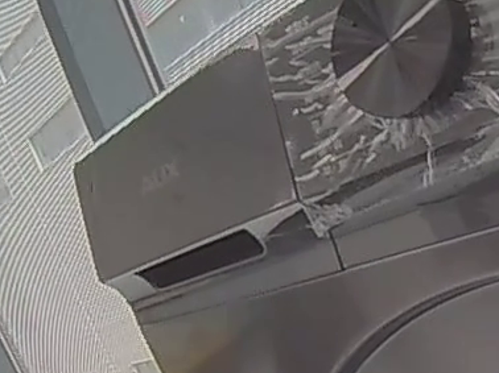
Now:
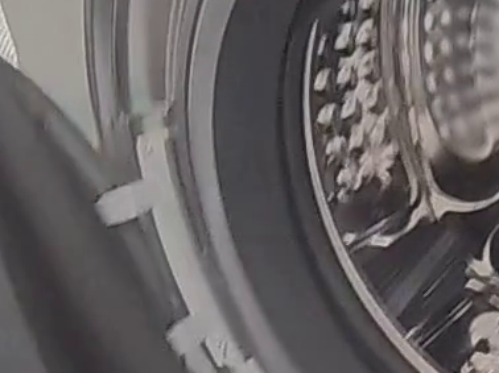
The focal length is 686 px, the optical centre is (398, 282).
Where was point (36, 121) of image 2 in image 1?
out of view
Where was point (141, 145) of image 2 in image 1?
out of view
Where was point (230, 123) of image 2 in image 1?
out of view
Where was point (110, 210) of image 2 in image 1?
out of view
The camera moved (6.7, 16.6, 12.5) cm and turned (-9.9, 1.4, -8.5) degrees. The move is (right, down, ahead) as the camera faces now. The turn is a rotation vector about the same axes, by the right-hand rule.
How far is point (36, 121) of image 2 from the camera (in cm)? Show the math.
In image 1: out of view, so can't triangulate
Estimated depth: about 28.7 cm
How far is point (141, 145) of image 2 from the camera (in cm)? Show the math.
In image 1: out of view, so can't triangulate
Estimated depth: about 32.9 cm
